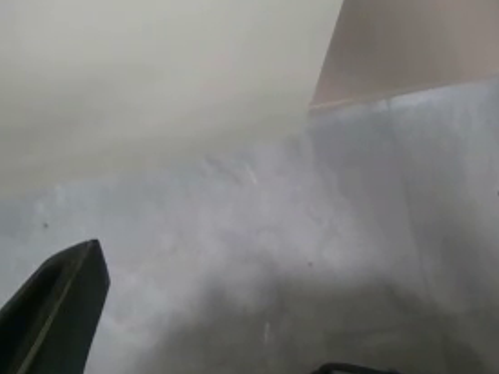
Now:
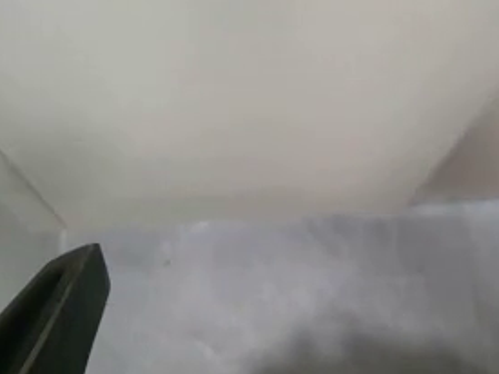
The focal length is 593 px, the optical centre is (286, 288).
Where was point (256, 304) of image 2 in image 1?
[155, 258]
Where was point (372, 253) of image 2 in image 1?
[285, 177]
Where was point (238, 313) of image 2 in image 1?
[136, 272]
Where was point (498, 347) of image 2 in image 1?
[441, 269]
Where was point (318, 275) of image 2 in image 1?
[223, 213]
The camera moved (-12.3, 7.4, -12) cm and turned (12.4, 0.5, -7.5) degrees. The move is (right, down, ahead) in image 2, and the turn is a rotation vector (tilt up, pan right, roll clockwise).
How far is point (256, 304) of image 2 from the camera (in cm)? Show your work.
Match in image 1: (155, 258)
Lens distortion: small
Without the rotation = (155, 258) rotated by (-12.4, -0.5, 7.5) degrees = (145, 369)
Disparity in x = 145 − 256 = -111 px
Pixels from centre = 145 − 286 = -141 px
Depth = (focal length × move right − pixels from centre × move ahead) / disparity = (593 × (-12.3) − (-141) × (-12)) / (-111) = (-7293.9 − 1692) / (-111) = -8985.9 / (-111) = 81.0 cm
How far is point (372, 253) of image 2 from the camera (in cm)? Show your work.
Match in image 1: (285, 177)
Lens distortion: small
Without the rotation = (285, 177) rotated by (-12.4, -0.5, 7.5) degrees = (286, 307)
Disparity in x = 286 − 372 = -86 px
Pixels from centre = 286 − 286 = 0 px
Depth = (focal length × move right − pixels from centre × move ahead) / disparity = (593 × (-12.3) − 0 × (-12)) / (-86) = (-7293.9 − 0) / (-86) = -7293.9 / (-86) = 84.8 cm
